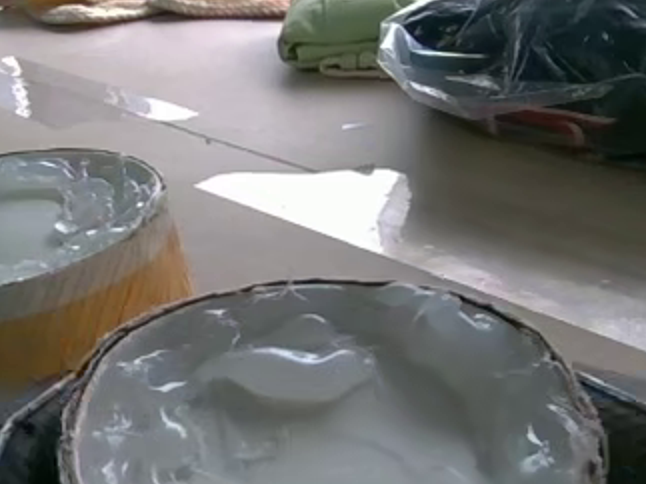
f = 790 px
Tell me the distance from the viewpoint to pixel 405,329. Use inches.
about 4 inches
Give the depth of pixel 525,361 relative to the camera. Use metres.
about 0.08 metres
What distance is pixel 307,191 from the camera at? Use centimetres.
about 31 centimetres
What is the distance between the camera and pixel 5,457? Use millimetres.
about 71 millimetres
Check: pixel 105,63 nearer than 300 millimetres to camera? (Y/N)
N
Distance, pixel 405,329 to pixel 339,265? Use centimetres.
about 17 centimetres
